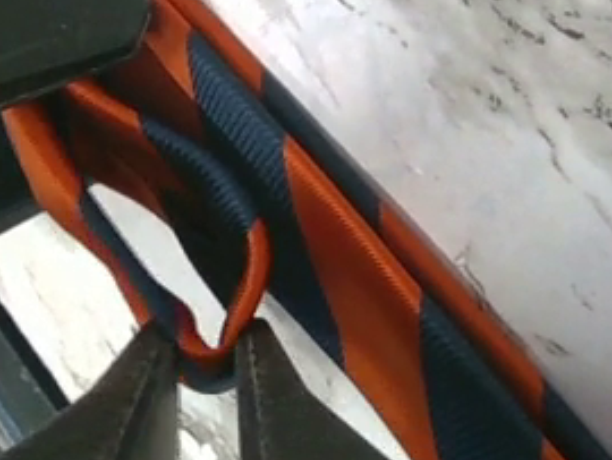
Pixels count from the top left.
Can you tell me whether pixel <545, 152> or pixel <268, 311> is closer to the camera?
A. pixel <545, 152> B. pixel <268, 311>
A. pixel <545, 152>
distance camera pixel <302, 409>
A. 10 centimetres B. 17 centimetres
A. 10 centimetres
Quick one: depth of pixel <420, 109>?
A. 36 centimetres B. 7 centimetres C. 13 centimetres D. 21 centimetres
C. 13 centimetres
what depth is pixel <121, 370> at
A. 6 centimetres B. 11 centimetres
B. 11 centimetres
